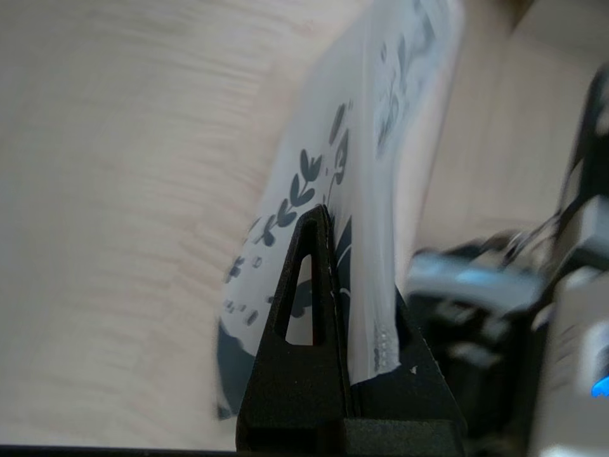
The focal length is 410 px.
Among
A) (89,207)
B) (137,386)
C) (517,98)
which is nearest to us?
(137,386)

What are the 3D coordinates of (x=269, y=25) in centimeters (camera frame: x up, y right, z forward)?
(14.7, -2.6, 30.0)

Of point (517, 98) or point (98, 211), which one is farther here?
point (517, 98)

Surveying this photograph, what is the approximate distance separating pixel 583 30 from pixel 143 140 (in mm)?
1424

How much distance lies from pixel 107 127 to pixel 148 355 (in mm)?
142

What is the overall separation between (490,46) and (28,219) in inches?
56.33

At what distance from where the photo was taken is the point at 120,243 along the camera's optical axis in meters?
0.229

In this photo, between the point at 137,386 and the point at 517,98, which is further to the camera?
the point at 517,98

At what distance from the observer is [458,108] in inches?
47.60

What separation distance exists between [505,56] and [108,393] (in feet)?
4.796

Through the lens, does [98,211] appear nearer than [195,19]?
Yes

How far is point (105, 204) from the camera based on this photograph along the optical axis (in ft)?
0.775

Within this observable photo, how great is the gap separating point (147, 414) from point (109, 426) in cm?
1.8

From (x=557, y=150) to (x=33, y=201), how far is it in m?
1.346

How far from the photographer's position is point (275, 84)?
0.925ft

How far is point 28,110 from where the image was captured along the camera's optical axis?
251 mm

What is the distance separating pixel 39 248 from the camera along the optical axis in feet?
0.728

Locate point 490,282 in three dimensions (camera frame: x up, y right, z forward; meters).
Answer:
(-0.102, 0.351, 0.797)

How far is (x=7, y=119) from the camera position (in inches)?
9.72

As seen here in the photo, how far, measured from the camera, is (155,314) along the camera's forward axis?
0.715 ft

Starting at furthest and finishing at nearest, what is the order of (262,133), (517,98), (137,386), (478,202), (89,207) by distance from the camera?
(517,98) > (478,202) > (262,133) > (89,207) > (137,386)

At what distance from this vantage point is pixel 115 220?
234 mm

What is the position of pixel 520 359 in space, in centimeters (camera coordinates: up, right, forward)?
(-14.8, 24.2, 47.0)
